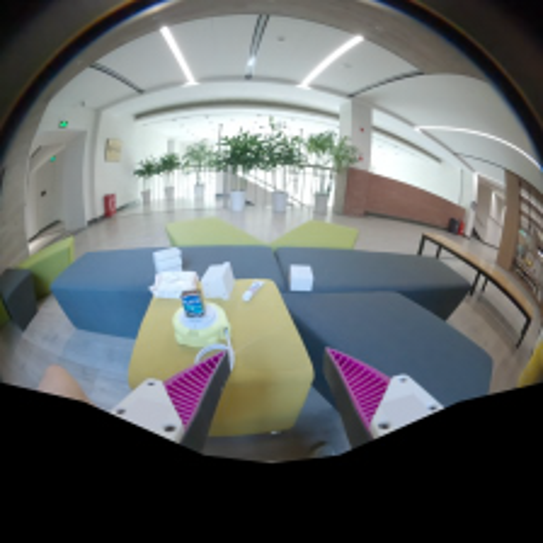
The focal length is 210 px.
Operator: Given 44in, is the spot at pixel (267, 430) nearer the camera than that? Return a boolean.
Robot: True
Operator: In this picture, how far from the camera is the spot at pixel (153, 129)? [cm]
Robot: 529.8cm
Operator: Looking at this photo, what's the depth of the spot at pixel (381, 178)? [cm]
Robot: 464.8cm
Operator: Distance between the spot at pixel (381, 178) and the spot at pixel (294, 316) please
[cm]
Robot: 552.5cm
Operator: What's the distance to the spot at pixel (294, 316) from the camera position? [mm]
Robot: 665mm
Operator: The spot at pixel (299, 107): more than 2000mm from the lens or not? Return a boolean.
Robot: True
